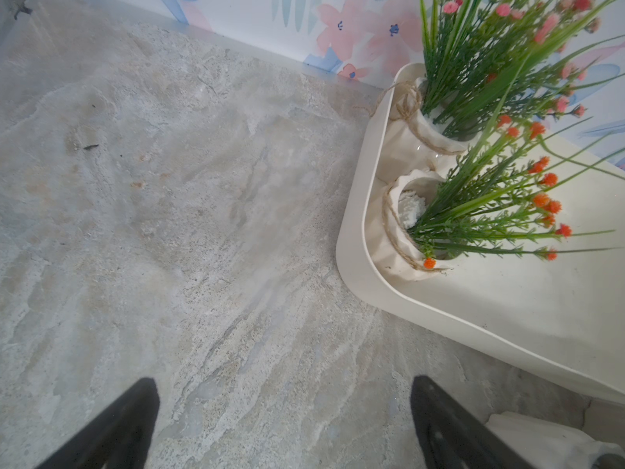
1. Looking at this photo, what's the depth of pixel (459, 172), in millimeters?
220
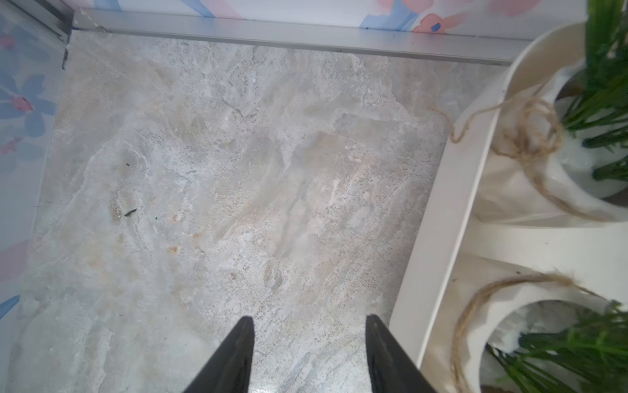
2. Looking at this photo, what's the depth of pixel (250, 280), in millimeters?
203
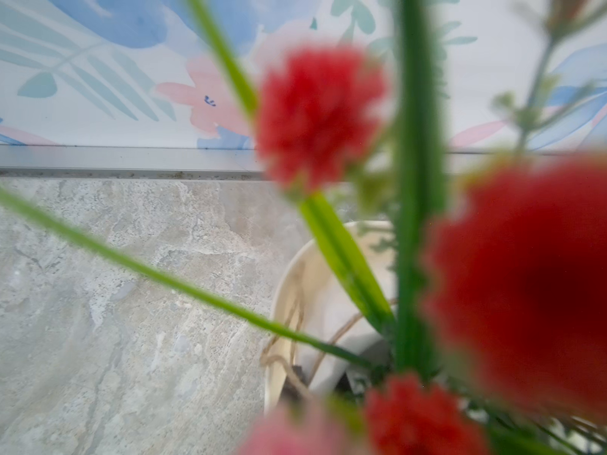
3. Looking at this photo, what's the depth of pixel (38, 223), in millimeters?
218
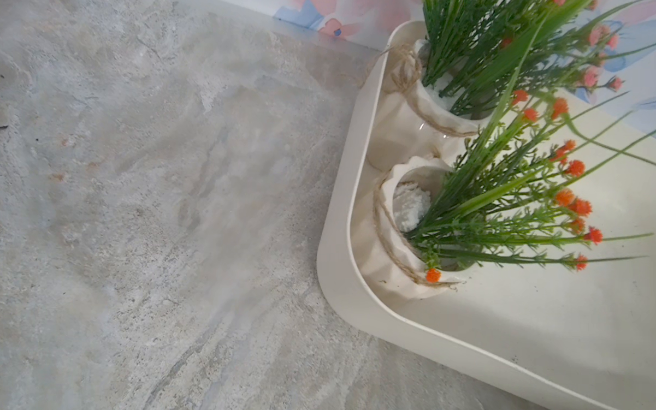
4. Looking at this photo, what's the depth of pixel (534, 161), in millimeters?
244
